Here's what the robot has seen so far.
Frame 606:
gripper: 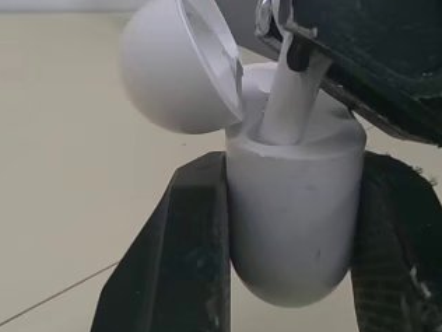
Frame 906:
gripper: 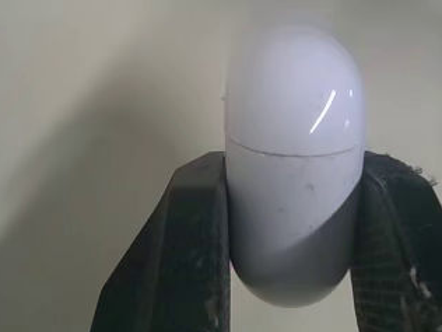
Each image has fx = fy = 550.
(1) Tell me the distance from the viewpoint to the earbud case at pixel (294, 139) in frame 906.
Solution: 7.3cm
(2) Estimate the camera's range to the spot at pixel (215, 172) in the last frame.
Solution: 7.9cm
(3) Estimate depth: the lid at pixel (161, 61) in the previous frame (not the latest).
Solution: 7.4cm
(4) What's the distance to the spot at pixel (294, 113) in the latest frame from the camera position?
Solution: 7.3cm
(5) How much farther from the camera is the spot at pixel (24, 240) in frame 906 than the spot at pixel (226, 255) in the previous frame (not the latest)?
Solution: 4.0cm
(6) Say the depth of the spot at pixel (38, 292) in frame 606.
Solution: 25.9cm
